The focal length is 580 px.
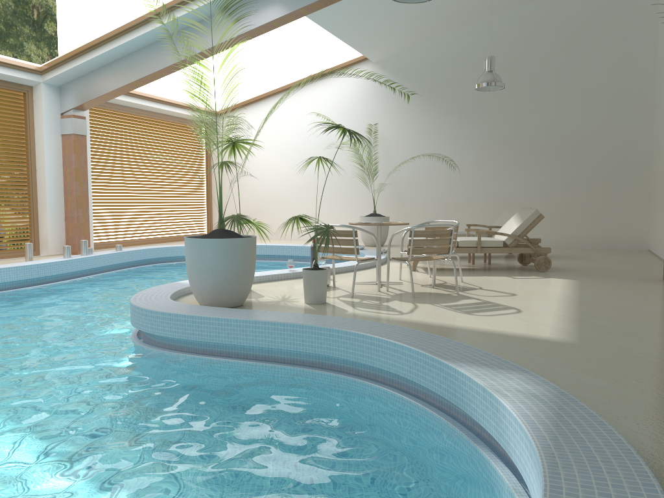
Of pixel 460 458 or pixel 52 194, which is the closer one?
pixel 460 458

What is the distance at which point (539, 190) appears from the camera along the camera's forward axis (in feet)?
39.3

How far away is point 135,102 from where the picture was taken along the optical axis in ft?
40.0

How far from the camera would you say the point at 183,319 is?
4.57 meters

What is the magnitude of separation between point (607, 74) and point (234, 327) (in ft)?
33.2

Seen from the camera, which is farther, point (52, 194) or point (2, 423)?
point (52, 194)

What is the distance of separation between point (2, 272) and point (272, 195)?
24.6 ft

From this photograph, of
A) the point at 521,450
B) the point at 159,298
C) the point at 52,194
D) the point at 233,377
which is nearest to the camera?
the point at 521,450

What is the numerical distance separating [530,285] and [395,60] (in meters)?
7.95

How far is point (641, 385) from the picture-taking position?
302cm

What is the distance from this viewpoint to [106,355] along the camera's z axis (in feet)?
15.1

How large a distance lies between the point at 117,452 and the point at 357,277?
481 centimetres

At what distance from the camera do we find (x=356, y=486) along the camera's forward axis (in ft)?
8.12

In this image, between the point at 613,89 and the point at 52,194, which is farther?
the point at 613,89

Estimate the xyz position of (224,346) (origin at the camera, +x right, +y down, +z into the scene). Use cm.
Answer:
(-85, 77, 456)

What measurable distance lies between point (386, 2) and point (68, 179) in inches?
257

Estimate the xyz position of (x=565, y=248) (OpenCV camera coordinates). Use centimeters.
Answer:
(483, -2, 1188)

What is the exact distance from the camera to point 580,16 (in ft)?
37.6

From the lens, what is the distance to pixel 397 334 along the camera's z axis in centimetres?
383

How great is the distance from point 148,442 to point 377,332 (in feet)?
5.37

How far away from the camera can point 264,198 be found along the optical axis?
14600 millimetres

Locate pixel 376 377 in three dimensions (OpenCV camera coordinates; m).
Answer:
(0.31, 0.88, 3.95)

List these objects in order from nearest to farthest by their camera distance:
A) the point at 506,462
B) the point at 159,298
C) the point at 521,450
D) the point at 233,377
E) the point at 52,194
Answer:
the point at 521,450 → the point at 506,462 → the point at 233,377 → the point at 159,298 → the point at 52,194
